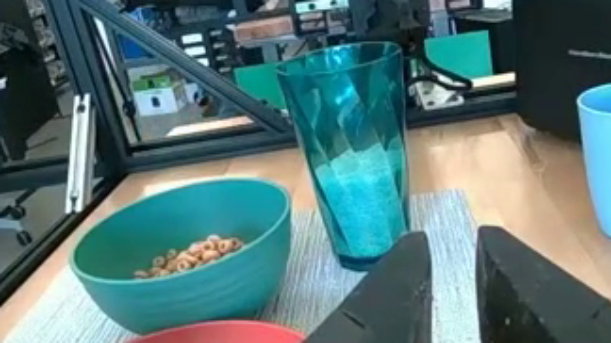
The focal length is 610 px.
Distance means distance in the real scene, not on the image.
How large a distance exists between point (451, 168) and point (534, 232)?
16.3cm

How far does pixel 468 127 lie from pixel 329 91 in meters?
0.366

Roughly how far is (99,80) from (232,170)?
207 millimetres

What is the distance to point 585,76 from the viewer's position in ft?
1.813

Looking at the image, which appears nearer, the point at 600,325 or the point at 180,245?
the point at 600,325

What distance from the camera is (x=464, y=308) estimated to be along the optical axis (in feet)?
1.293

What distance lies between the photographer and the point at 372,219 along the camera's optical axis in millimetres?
447

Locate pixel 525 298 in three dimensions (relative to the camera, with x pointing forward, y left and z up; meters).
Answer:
(0.074, -0.028, -0.016)

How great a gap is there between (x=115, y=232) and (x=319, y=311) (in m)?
0.169

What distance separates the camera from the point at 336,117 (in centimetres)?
41.4

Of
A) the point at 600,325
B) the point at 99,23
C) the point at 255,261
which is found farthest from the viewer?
the point at 99,23

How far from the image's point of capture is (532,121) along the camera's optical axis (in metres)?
0.637

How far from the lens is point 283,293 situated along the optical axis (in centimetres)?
46.5

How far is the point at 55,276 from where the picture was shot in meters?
0.586

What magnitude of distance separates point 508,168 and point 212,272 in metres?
0.335

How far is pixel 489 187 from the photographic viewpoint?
0.559 meters

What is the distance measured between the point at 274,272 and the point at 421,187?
0.226 m

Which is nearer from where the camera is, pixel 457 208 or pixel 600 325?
pixel 600 325

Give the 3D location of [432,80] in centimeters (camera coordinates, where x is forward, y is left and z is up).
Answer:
(77.6, -16.7, 11.9)

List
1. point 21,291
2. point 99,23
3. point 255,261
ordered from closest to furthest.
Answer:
point 255,261 → point 21,291 → point 99,23

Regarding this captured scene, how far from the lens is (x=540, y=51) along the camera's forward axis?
1.950 feet

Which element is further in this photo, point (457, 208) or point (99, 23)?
point (99, 23)

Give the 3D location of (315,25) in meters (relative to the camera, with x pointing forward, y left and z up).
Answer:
(0.586, -0.012, 0.140)
